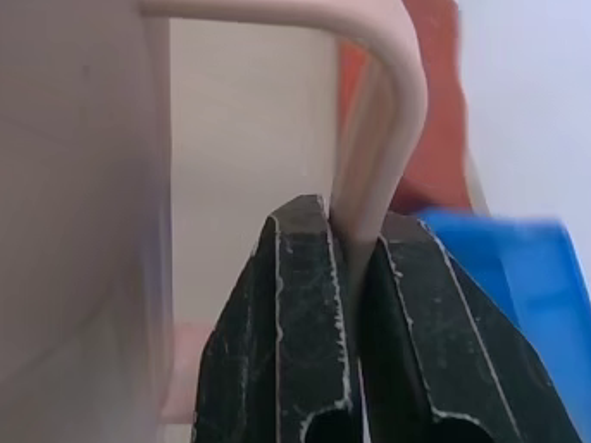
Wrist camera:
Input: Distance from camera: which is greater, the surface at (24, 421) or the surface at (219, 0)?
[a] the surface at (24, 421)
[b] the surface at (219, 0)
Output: [a] the surface at (24, 421)
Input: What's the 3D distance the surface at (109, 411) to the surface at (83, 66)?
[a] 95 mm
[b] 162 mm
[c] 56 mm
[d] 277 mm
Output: [c] 56 mm
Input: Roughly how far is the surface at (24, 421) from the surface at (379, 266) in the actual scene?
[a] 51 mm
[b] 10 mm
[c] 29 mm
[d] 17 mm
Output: [a] 51 mm
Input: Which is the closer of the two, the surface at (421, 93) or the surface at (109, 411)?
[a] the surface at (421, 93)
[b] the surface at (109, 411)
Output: [a] the surface at (421, 93)
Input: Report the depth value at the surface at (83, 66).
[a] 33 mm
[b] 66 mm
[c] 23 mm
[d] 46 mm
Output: [b] 66 mm
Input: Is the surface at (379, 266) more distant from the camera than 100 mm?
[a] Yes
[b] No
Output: [b] No
